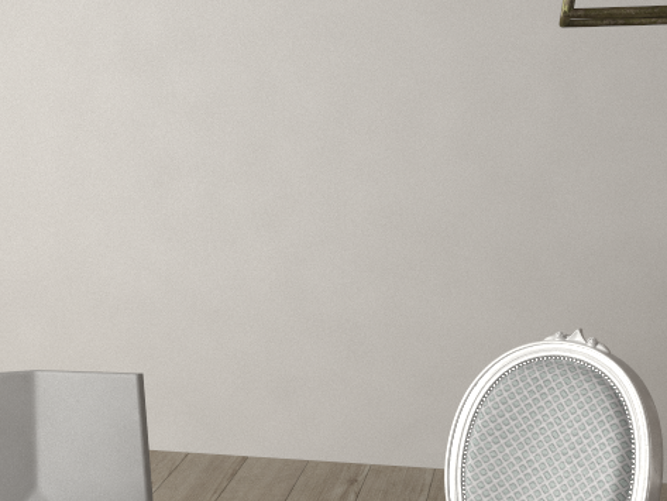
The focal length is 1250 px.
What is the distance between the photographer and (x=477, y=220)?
12.3 ft

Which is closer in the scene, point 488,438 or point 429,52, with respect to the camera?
point 488,438

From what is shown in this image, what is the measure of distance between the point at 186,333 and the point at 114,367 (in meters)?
0.27

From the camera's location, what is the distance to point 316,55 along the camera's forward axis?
374 centimetres

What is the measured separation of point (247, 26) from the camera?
3761 mm

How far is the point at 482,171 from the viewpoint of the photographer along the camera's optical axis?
3.72 metres

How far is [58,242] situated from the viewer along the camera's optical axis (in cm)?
396

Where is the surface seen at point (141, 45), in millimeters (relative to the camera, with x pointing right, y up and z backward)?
(-590, 631, -3824)

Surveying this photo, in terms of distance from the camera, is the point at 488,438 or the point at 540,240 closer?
the point at 488,438

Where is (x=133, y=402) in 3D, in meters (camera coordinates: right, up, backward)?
(-0.33, -0.25, -2.03)

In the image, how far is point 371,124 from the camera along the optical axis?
148 inches

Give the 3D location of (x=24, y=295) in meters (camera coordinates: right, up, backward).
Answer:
(-1.01, -0.15, -4.01)

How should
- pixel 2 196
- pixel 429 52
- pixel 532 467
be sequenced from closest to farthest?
pixel 532 467
pixel 429 52
pixel 2 196

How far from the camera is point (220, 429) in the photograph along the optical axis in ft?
13.0

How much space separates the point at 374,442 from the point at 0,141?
1.52 meters

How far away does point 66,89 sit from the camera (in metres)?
3.88

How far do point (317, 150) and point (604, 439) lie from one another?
6.80 ft

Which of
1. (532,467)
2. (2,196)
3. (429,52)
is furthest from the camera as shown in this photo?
(2,196)

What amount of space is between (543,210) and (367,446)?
896 millimetres

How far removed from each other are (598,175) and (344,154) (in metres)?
0.73

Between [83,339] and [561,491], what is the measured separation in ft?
7.90

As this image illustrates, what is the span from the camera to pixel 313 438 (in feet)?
12.9

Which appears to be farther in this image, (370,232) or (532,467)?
(370,232)
